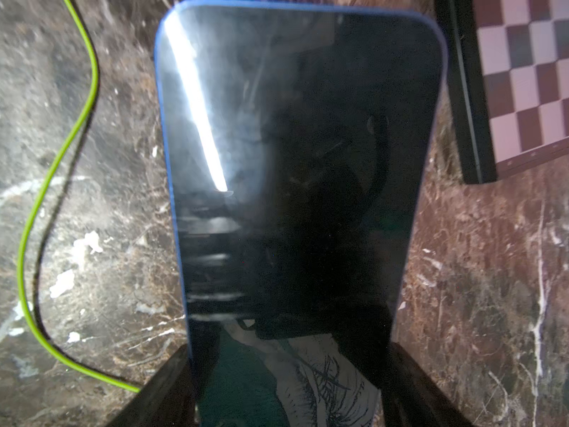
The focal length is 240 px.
(1) Depth reading at pixel (209,385)? Give it in m.
Solution: ~0.084 metres
(2) Pixel (209,385) and pixel (240,305): distance? Give it in m.
Solution: ~0.033 metres
(3) how far pixel (556,380) from pixel (565,337)
Give it in m.
Solution: ~0.048 metres
